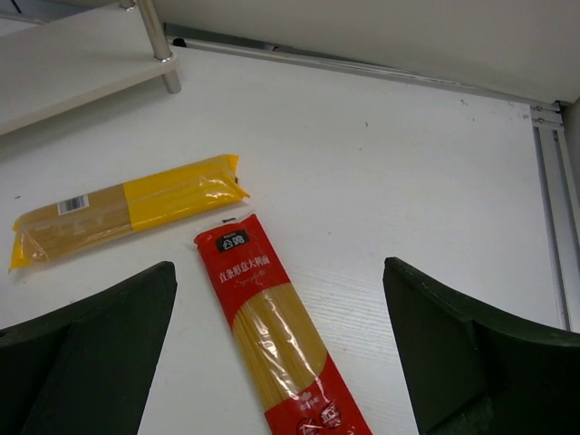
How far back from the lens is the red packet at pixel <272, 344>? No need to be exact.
I'd estimate 37 cm.
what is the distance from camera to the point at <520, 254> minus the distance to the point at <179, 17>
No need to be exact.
-24 cm.
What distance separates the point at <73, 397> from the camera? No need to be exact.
Looks like 8 cm.
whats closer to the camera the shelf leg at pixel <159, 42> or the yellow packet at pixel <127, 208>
The yellow packet.
